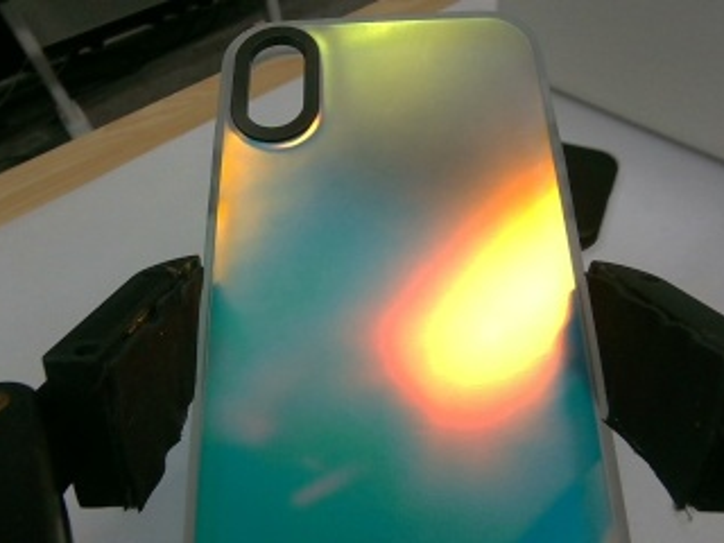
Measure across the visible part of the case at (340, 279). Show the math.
Physical span ≈ 6.3 cm
Edge pixels: (207, 279), (582, 279)
Apparent span = 582 - 207 = 375 px
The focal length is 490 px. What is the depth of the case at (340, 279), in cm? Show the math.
Depth = focal length * physical span / apparent span = 490 * 6.3 / 375 = 8.2 cm
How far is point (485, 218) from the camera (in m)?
0.085
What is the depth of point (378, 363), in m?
0.079
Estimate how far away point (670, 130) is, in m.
0.285
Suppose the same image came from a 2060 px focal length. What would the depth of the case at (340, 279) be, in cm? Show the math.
Depth = focal length * physical span / apparent span = 2060 * 6.3 / 375 = 34.6 cm
